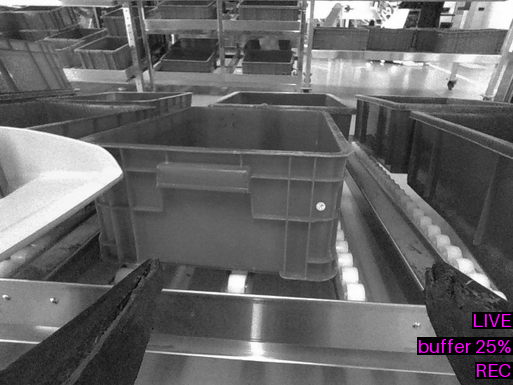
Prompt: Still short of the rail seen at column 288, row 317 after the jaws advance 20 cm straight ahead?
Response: No.

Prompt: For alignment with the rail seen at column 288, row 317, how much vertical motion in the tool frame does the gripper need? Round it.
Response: Down 22 cm.

